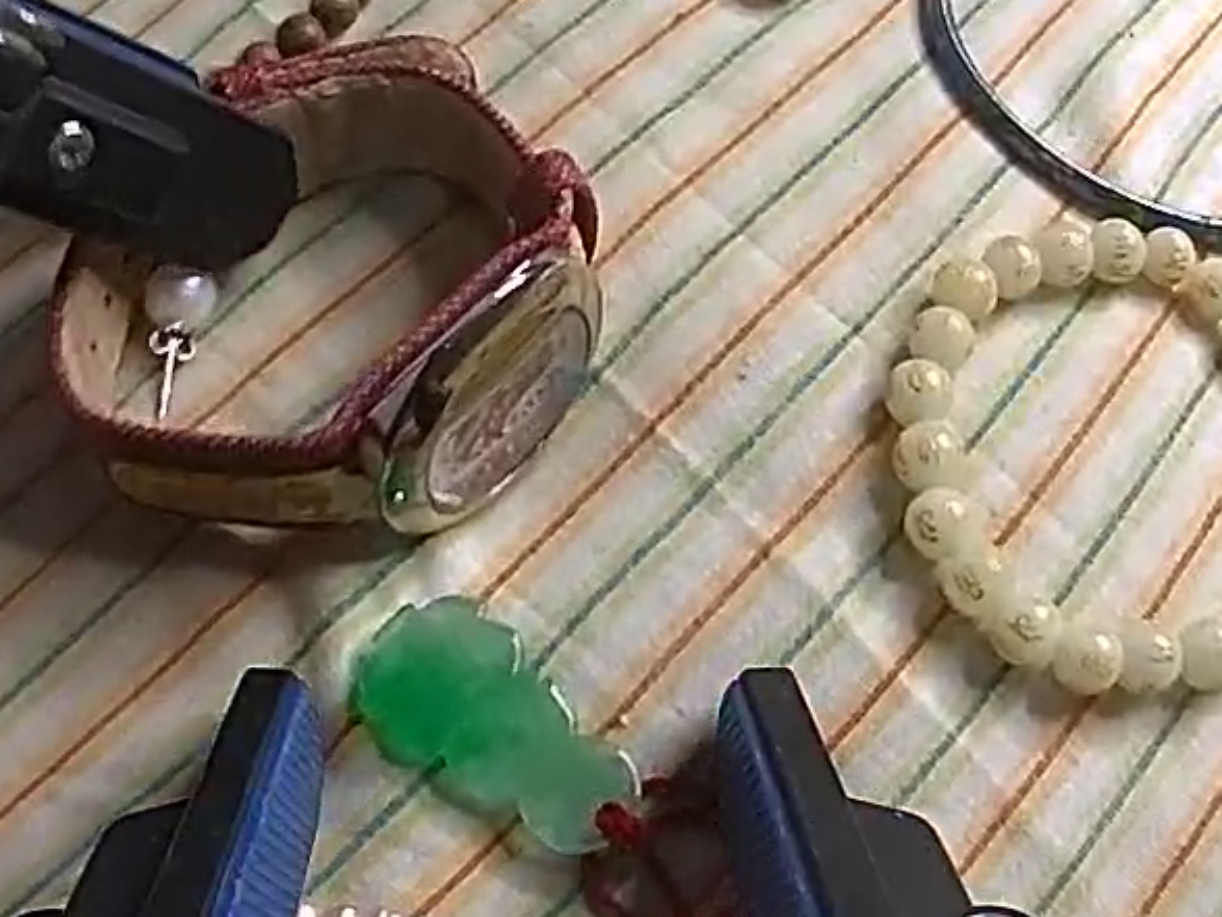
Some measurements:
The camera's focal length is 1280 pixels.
(1) What gripper opening do I need for the green jade pendant? (in centimeters)
Solution: I'd estimate 1.5 cm.
(2) Need the green jade pendant's length. (in centimeters)
Solution: It measures roughly 2.8 cm.
(3) depth from camera for the watch
(in centimeters)
Solution: The depth is 12.5 cm.
(4) Estimate the distance that separates the green jade pendant at (445, 695) and the watch at (493, 367). (in centimeters)
Solution: About 3.3 cm apart.
